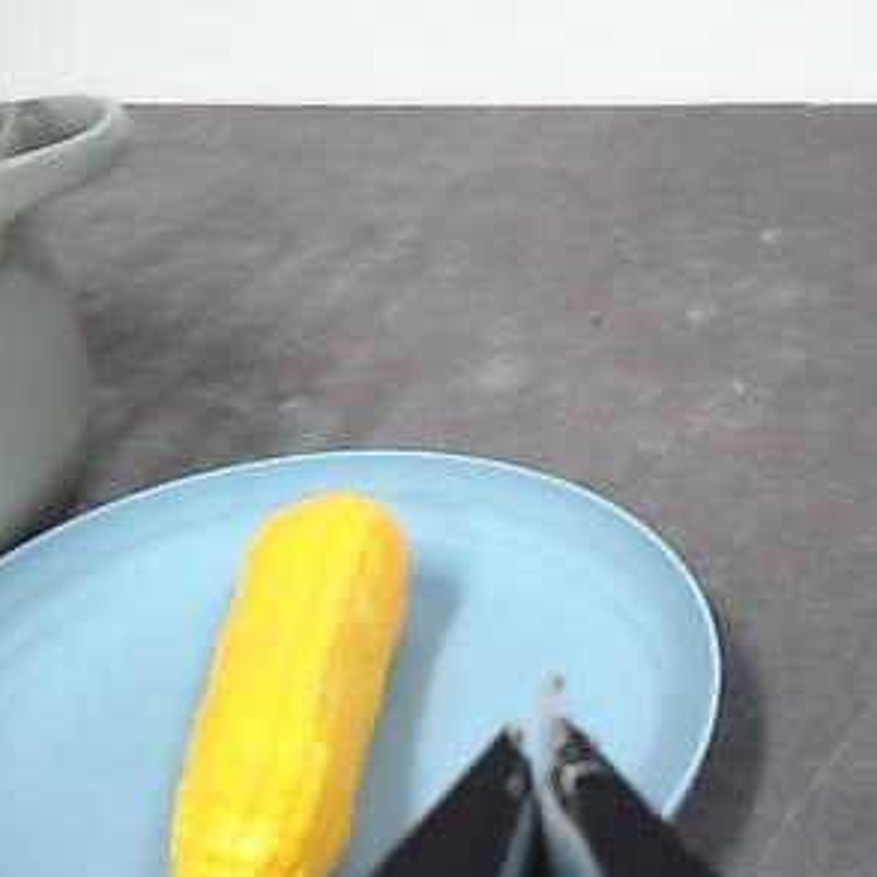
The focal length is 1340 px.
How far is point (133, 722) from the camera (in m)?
0.329
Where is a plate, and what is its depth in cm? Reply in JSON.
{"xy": [1, 764], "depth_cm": 31.7}
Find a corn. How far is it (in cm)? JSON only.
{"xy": [309, 639], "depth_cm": 29.7}
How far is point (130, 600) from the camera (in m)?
0.366
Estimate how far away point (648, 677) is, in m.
0.324
